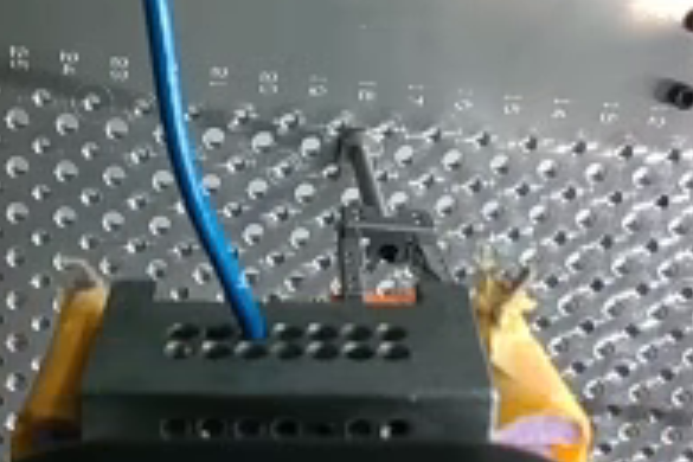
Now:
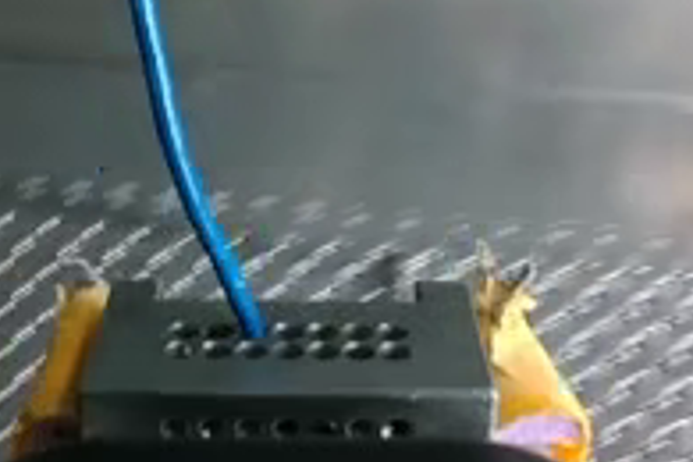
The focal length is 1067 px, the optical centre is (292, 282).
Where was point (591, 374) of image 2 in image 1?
[543, 249]
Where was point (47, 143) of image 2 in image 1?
out of view
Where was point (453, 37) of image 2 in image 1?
out of view
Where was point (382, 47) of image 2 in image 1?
out of view
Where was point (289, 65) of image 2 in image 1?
out of view
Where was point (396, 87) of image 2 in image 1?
out of view
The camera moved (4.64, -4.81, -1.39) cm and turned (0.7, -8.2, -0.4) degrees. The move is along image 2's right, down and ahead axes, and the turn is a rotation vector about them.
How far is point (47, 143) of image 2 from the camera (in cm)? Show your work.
In image 1: out of view, so can't triangulate
Depth ≈ 47.0 cm
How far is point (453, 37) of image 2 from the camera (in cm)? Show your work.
In image 1: out of view, so can't triangulate
Depth ≈ 43.3 cm
